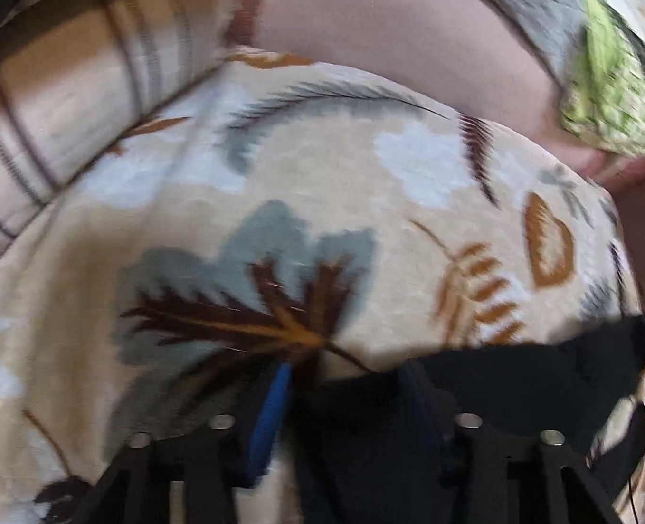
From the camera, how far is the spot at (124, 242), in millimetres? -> 138 millimetres.
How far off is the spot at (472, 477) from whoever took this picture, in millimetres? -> It's about 47 millimetres away.
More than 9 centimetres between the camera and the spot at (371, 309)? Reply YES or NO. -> YES
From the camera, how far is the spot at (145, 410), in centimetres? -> I'd estimate 10.8 centimetres.
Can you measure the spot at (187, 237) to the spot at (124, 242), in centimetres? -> About 4.0 centimetres.
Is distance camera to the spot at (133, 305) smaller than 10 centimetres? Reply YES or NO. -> NO
